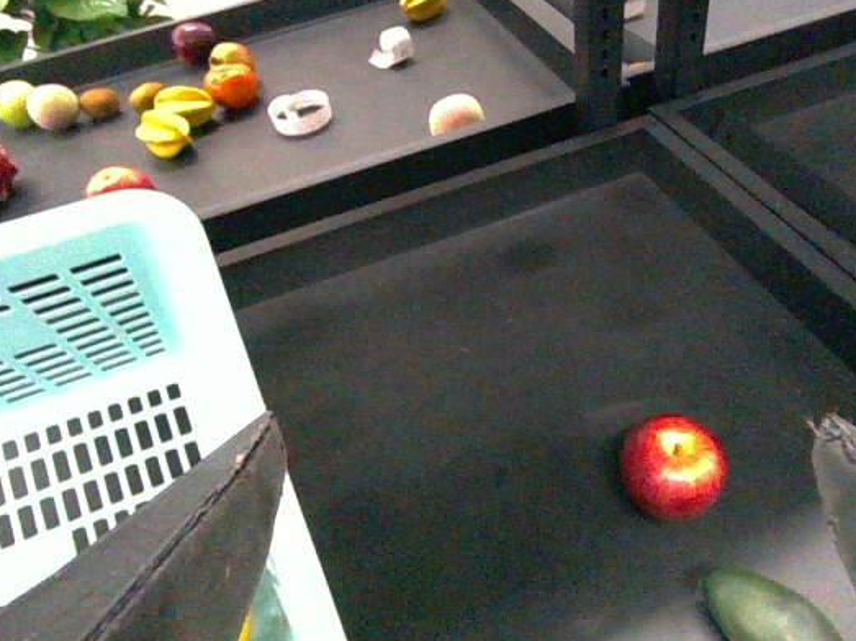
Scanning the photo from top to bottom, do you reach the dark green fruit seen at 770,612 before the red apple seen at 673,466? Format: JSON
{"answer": "no"}

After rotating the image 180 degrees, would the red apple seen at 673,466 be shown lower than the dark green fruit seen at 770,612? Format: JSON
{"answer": "yes"}

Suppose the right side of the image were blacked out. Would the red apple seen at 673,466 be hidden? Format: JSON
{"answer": "yes"}

